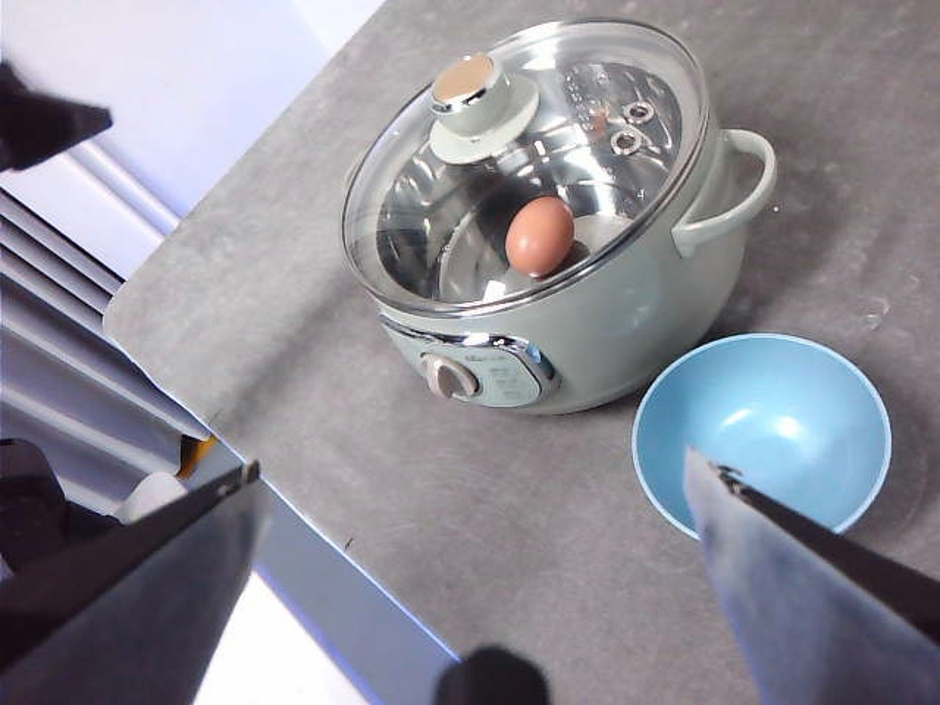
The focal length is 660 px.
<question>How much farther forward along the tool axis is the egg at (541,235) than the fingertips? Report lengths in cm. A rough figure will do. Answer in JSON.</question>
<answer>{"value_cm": 31}</answer>
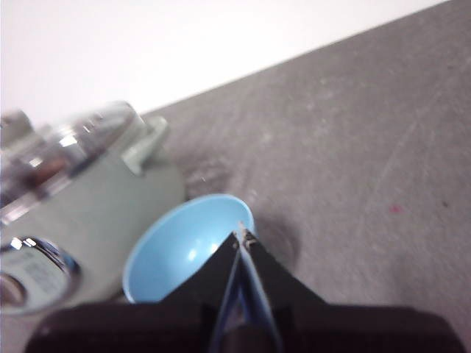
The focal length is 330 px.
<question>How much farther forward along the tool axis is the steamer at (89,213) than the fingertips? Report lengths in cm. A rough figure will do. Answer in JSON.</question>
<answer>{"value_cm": 15}</answer>
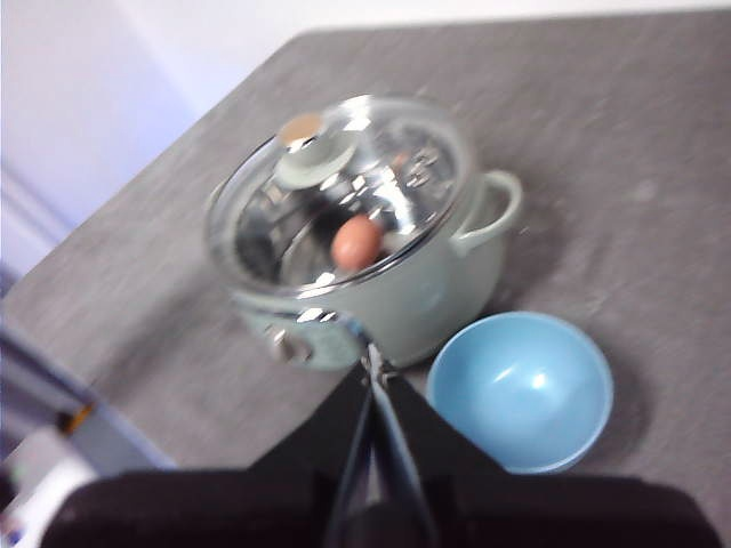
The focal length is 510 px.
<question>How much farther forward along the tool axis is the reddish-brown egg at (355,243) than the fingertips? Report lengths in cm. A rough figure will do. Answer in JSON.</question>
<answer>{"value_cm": 32}</answer>
